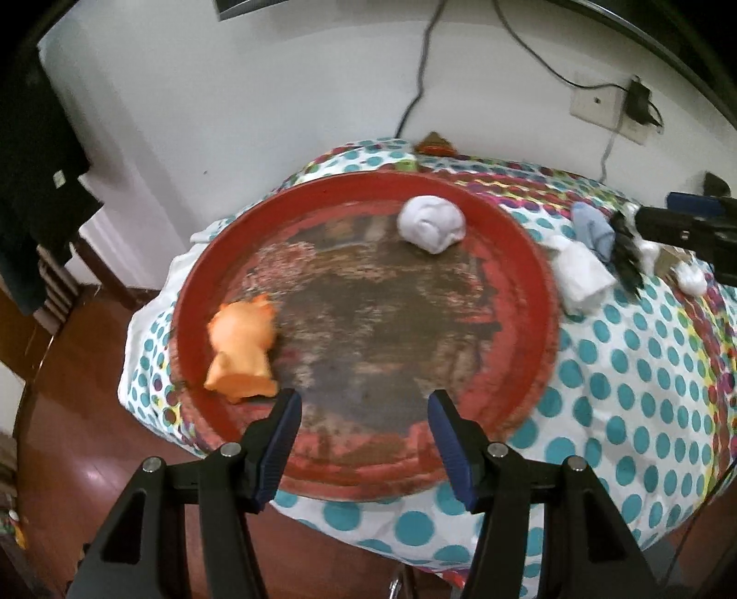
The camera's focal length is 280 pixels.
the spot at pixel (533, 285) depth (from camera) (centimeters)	20.5
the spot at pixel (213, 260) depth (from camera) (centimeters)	25.8
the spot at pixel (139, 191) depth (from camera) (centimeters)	58.2
